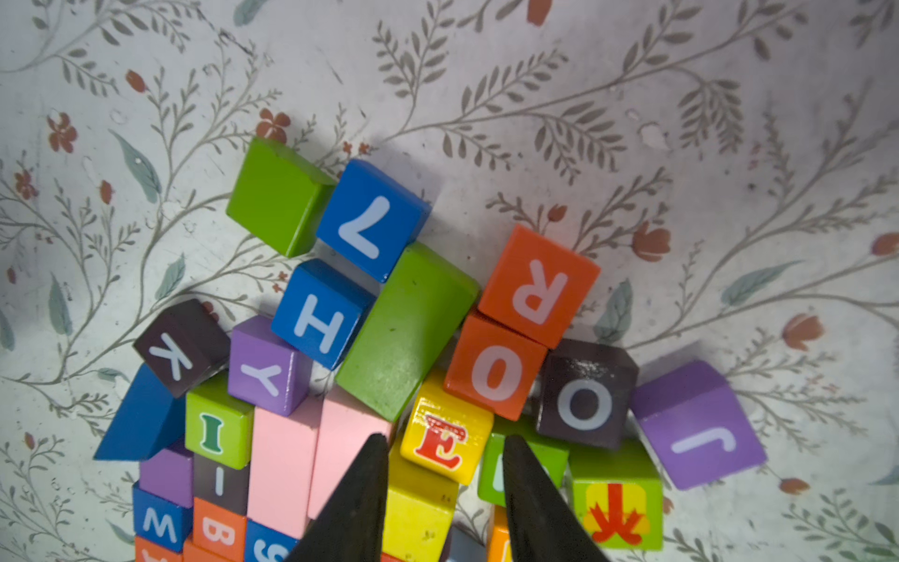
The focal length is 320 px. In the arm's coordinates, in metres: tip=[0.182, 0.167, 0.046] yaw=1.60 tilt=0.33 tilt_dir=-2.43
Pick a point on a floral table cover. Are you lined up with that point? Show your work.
Floral table cover: at (679, 133)
Going straight down, the gripper lands at: (458, 417)
Error right in the picture ≈ 0.066 m
Error up in the picture ≈ 0.091 m
Picture right, in the arm's axes = (cos(yaw), sin(yaw)) = (cos(1.60), sin(1.60)) = (-0.029, 1.000)
Picture up, in the arm's axes = (-sin(yaw), cos(yaw)) = (-1.000, -0.029)
Move = error right × picture right + error up × picture up = 0.066 × (-0.029, 1.000) + 0.091 × (-1.000, -0.029) = (-0.093, 0.063) m
Goal = tip + move = (0.182, 0.167) + (-0.093, 0.063) = (0.089, 0.230) m
Length of the move = √((-0.093)² + 0.063²) = 0.112 m
Lined up (within 0.02 m)? 0.112 ≥ 0.02, so no
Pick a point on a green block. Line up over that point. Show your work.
Green block: at (429, 295)
Going straight down, the gripper lands at: (458, 417)
Error right in the picture ≈ -0.012 m
Error up in the picture ≈ 0.040 m
Picture right, in the arm's axes = (cos(yaw), sin(yaw)) = (cos(1.60), sin(1.60)) = (-0.029, 1.000)
Picture up, in the arm's axes = (-sin(yaw), cos(yaw)) = (-1.000, -0.029)
Move = error right × picture right + error up × picture up = -0.012 × (-0.029, 1.000) + 0.040 × (-1.000, -0.029) = (-0.040, -0.013) m
Goal = tip + move = (0.182, 0.167) + (-0.040, -0.013) = (0.142, 0.154) m
Length of the move = √((-0.040)² + (-0.013)²) = 0.042 m
Lined up before moving (within 0.02 m)? 0.042 ≥ 0.02, so no
